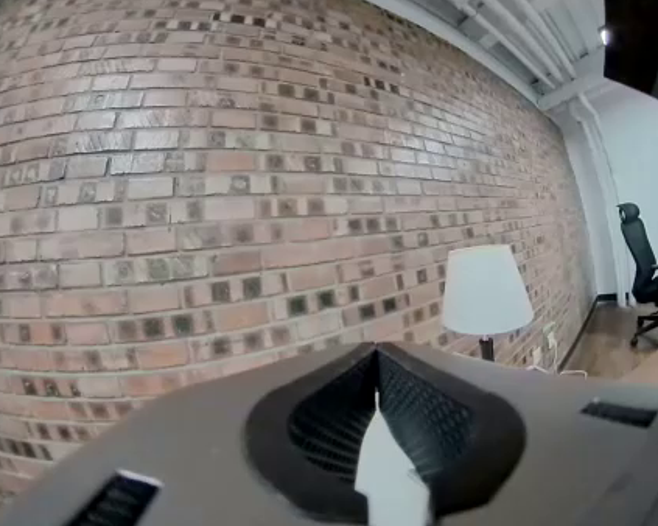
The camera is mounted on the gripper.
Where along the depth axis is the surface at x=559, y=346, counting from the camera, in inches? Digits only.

46.2

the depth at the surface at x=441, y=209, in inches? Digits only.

29.8

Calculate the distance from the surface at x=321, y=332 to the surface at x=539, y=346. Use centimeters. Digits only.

133.1

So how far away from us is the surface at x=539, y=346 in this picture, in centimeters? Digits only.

102.4

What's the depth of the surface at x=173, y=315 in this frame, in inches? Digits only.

18.2

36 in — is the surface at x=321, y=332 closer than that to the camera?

yes

